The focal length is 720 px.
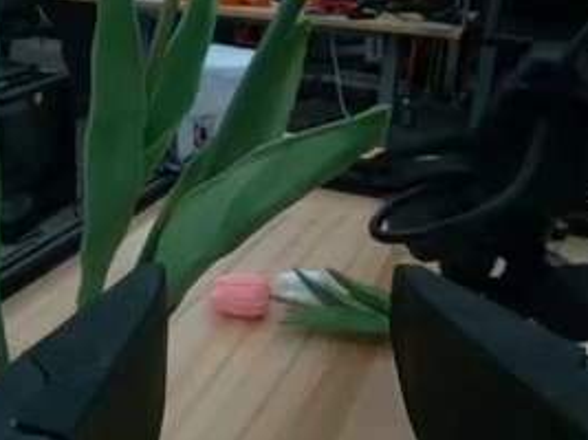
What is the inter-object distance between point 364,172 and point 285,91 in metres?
0.651

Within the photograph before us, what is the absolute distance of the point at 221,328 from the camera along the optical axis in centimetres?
53.0

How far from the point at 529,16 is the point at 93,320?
363 mm

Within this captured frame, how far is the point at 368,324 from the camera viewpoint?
1.748 ft

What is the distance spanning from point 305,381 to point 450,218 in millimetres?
156

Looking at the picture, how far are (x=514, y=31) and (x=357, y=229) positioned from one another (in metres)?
0.350

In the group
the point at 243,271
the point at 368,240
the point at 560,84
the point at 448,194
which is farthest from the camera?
the point at 368,240

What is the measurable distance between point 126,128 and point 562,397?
0.440 ft

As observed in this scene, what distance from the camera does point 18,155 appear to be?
236.0cm

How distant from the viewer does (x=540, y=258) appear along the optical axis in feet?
1.372

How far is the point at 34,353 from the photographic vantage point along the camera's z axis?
73mm

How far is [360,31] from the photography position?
8.923ft

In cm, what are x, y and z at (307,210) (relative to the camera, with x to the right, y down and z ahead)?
(1.2, -1.1, 75.2)

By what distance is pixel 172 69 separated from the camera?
19.7 cm

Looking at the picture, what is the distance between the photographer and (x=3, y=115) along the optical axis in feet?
7.363

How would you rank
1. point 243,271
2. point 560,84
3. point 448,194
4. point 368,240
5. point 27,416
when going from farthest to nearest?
point 368,240
point 243,271
point 448,194
point 560,84
point 27,416

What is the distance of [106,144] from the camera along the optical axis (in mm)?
178

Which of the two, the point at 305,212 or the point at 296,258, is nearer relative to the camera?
the point at 296,258

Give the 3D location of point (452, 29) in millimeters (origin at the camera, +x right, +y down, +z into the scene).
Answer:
(599, -729, 2756)

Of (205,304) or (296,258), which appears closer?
(205,304)

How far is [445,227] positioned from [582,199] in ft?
0.220

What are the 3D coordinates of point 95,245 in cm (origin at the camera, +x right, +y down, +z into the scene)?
(-5.2, 0.7, 18.2)
